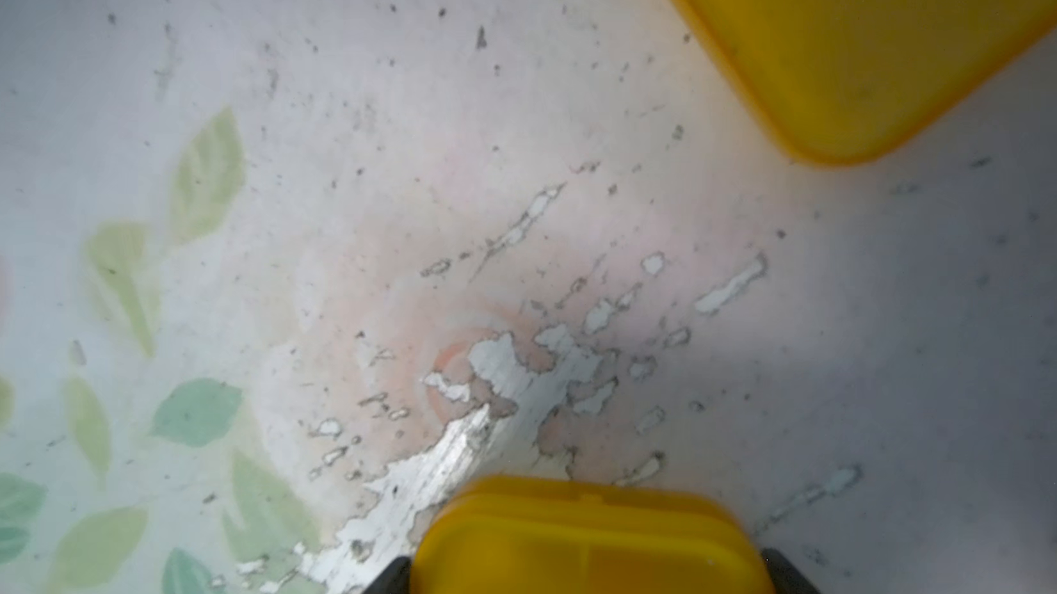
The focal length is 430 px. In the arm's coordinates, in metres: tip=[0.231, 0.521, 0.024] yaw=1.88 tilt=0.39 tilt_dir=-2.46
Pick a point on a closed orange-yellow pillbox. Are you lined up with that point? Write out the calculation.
Closed orange-yellow pillbox: at (592, 591)
Where the gripper would land: (574, 568)
Offset right in the picture ≈ 0.006 m
Offset up in the picture ≈ 0.008 m (measured parallel to the ground, though from here the point appears below the landing spot)
Picture right, in the arm's axes = (cos(yaw), sin(yaw)) = (cos(1.88), sin(1.88)) = (-0.304, 0.953)
Picture up, in the arm's axes = (-sin(yaw), cos(yaw)) = (-0.953, -0.304)
Move = offset right × picture right + offset up × picture up = 0.006 × (-0.304, 0.953) + 0.008 × (-0.953, -0.304) = (-0.009, 0.003) m
New position = tip + move = (0.231, 0.521) + (-0.009, 0.003) = (0.222, 0.524) m
Length of the move = √((-0.009)² + 0.003²) = 0.009 m
Lined up (within 0.02 m)? 0.009 < 0.02, so yes
